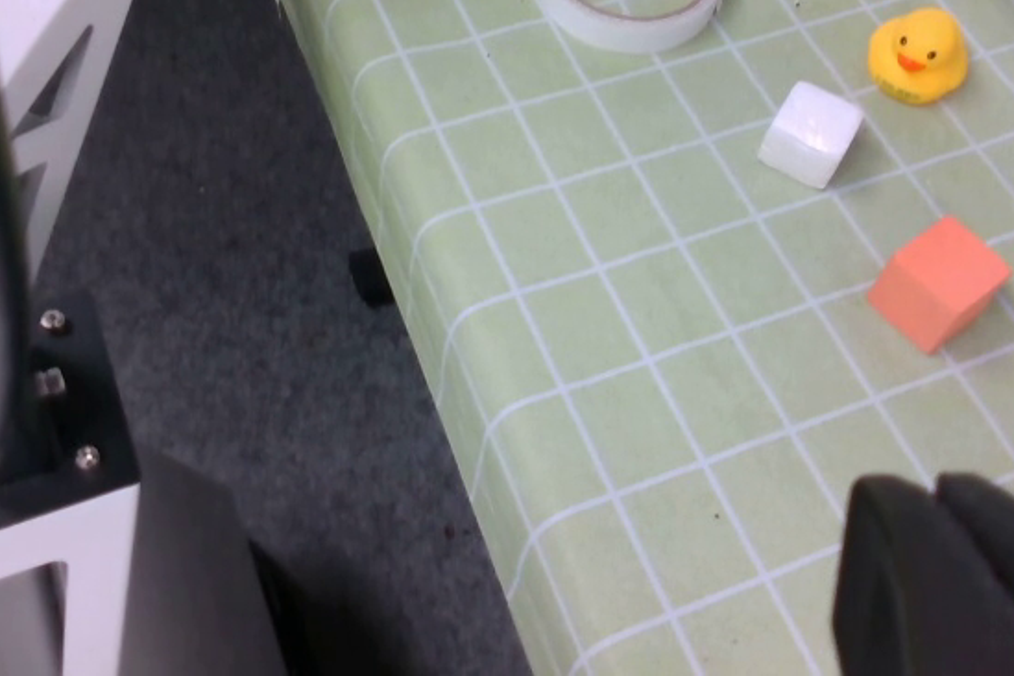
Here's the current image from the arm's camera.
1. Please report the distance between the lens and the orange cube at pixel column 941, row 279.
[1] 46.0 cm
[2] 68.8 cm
[1] 46.0 cm
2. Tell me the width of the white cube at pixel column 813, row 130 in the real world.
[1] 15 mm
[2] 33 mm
[2] 33 mm
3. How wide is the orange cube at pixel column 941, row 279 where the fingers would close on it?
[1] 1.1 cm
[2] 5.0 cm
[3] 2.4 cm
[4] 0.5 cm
[2] 5.0 cm
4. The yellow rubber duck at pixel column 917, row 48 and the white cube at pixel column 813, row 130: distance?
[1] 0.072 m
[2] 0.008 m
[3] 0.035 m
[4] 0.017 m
[1] 0.072 m
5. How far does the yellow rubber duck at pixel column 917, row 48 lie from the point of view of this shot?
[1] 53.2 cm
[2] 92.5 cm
[1] 53.2 cm
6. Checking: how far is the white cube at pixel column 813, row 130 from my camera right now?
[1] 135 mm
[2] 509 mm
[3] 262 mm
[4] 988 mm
[2] 509 mm
